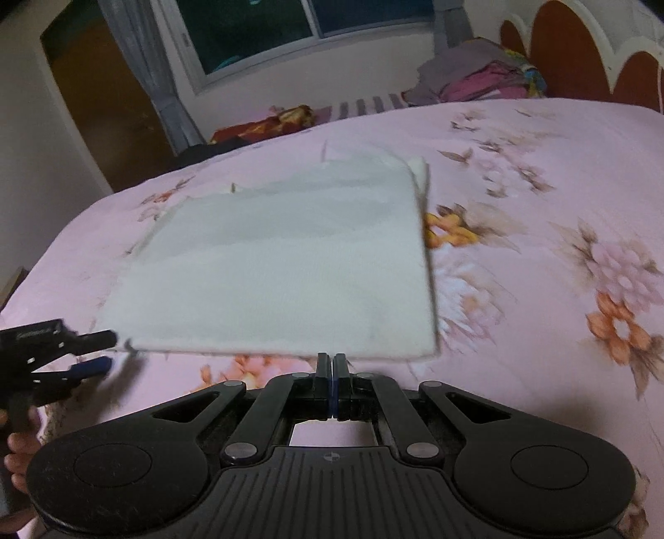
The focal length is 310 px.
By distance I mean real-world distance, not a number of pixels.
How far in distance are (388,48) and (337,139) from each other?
1.529 metres

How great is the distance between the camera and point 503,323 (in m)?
0.182

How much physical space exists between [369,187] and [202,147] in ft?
3.812

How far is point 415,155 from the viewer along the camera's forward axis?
1.239 feet

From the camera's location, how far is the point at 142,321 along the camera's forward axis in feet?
0.924

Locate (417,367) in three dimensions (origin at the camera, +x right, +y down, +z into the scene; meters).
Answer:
(0.052, 0.049, 0.179)

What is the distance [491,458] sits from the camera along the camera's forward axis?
0.050 meters

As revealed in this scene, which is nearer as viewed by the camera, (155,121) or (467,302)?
(467,302)

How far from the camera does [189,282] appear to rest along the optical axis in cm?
30.6

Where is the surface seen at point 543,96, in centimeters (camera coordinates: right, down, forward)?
(94.4, -85.9, 93.5)

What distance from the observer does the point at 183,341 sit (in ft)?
0.808

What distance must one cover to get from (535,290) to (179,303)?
0.319m

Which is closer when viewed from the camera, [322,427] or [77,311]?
[322,427]

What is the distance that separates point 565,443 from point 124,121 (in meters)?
2.543

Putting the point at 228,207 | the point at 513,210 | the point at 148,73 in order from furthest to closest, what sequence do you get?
the point at 148,73
the point at 228,207
the point at 513,210

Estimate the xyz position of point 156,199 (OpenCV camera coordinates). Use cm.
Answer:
(-35.3, -17.6, 52.6)

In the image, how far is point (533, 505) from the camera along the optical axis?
0.035 meters

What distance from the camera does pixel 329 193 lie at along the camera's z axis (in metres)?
0.350

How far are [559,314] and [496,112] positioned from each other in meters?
0.444

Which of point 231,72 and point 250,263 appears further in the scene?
point 231,72

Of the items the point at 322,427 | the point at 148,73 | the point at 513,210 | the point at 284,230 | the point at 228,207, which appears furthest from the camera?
the point at 148,73

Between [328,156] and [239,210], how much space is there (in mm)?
160

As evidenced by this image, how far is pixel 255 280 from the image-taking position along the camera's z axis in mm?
278
